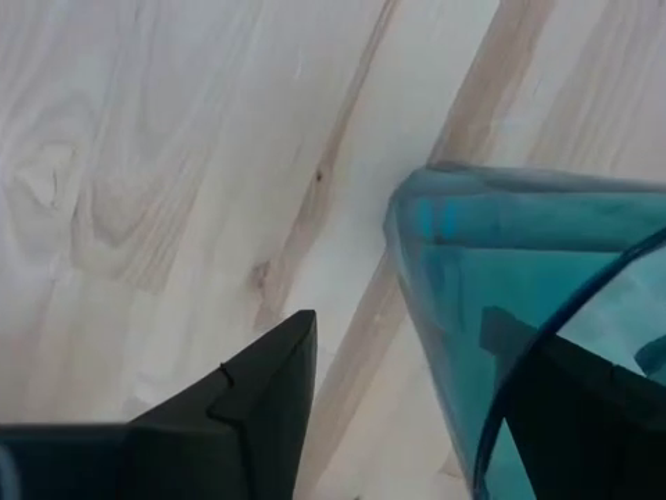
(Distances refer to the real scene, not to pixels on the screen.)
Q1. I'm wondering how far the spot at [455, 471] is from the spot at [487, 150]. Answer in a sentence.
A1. That's roughly 20cm.

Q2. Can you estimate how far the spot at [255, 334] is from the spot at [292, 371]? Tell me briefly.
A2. Roughly 16cm.

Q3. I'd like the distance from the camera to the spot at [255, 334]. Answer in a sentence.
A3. Its depth is about 24cm.

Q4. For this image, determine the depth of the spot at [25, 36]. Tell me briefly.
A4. 19cm from the camera.

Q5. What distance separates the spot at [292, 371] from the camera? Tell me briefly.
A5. 8cm or so.

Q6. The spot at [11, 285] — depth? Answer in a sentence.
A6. Its depth is about 22cm.

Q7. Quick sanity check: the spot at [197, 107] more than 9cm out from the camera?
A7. Yes

